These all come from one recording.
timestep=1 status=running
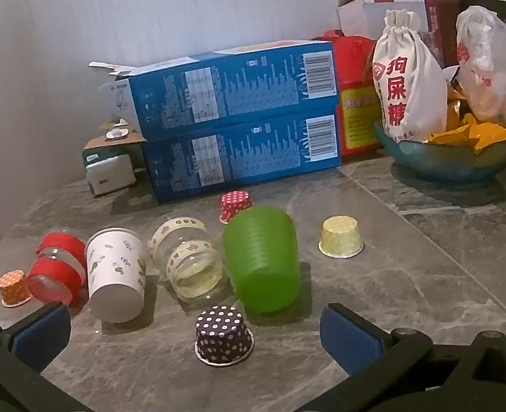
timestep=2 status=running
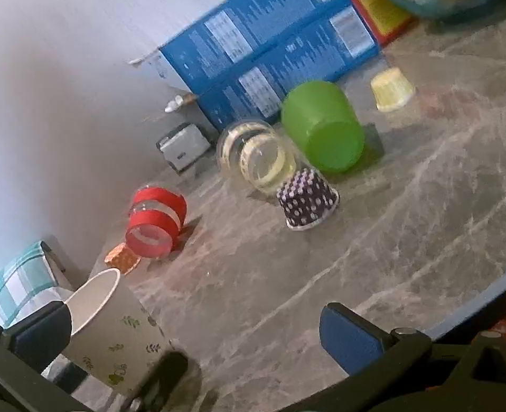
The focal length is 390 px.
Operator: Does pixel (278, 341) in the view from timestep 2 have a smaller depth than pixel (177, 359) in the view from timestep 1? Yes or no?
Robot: yes
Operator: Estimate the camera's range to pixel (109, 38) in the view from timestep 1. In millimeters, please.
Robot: 723
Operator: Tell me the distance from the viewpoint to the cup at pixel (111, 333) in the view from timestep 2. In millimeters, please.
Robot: 216
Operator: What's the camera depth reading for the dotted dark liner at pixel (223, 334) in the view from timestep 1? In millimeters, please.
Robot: 293
